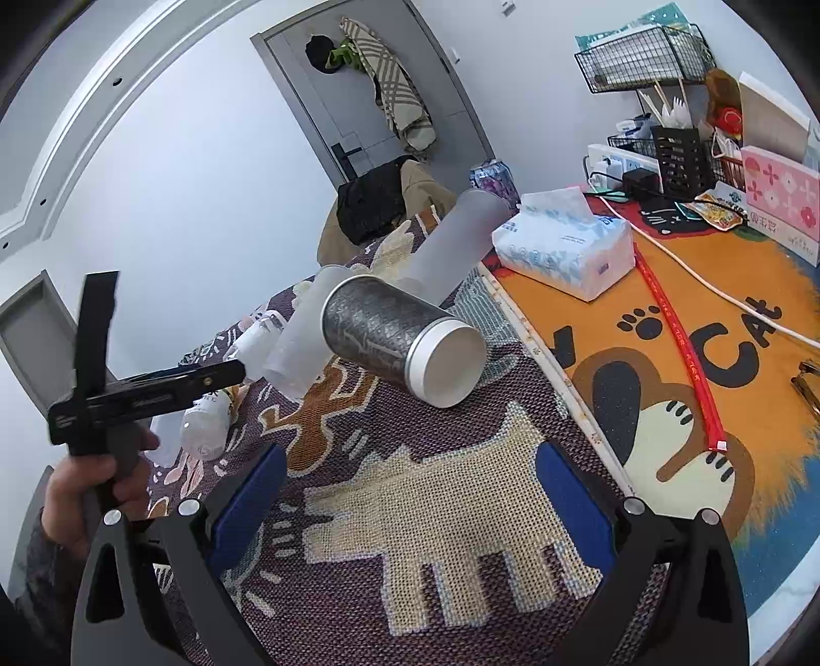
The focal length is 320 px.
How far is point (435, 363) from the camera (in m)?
0.202
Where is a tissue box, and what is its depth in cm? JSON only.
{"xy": [556, 244], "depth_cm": 25.7}
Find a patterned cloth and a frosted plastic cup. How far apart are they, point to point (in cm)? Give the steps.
Patterned cloth: pixel (414, 537), depth ≈ 16.2 cm
Frosted plastic cup: pixel (459, 241), depth ≈ 36.5 cm
Difference in the image plane ≈ 25.0 cm
Depth difference = 36.5 - 16.2 = 20.3 cm
Straight-line distance = sqrt(difference in the image plane^2 + depth difference^2) = sqrt(25.0^2 + 20.3^2) = 32.2 cm
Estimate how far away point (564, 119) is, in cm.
74.8
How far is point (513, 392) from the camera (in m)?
0.207
